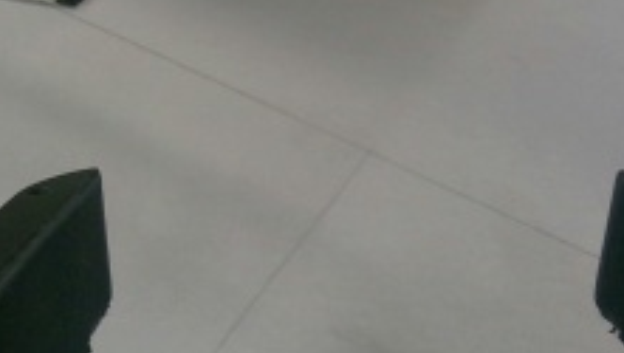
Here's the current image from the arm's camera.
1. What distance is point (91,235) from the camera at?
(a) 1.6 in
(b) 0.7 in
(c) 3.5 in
(c) 3.5 in
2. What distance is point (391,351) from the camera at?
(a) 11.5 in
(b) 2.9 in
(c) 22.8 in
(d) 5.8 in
(d) 5.8 in
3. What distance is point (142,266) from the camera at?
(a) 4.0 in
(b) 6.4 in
(b) 6.4 in
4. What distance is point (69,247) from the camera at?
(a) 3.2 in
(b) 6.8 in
(a) 3.2 in
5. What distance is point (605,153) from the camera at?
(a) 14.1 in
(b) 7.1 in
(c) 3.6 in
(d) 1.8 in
(b) 7.1 in
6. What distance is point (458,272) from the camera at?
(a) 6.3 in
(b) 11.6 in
(a) 6.3 in
